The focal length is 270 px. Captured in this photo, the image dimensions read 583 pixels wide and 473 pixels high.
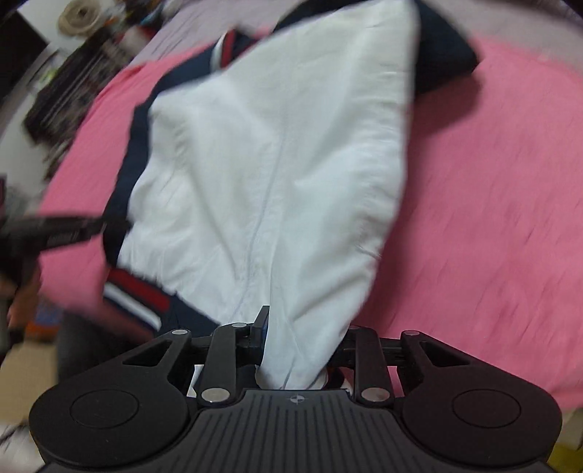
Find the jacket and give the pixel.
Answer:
[269,174]

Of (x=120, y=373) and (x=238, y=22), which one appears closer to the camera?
(x=120, y=373)

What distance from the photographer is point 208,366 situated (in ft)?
0.22

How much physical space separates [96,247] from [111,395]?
389 millimetres

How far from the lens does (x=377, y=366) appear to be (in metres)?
0.07

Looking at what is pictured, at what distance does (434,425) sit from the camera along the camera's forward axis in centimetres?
4.3

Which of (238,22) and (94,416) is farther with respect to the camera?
(238,22)

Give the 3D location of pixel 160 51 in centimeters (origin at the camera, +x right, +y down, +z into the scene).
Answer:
(-37.8, -55.6, 54.1)

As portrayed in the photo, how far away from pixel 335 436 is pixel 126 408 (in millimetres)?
45

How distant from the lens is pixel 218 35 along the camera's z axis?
0.48 m

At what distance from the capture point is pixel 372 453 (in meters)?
0.04

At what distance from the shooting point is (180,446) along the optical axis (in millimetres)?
39

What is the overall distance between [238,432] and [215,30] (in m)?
0.77

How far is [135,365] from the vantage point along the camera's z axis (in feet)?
0.22

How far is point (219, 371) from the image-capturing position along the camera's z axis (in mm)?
66

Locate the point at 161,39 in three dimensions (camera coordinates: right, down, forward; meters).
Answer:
(-0.423, -0.663, 0.588)

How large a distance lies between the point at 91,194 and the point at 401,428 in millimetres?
532

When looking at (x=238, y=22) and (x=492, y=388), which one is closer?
(x=492, y=388)
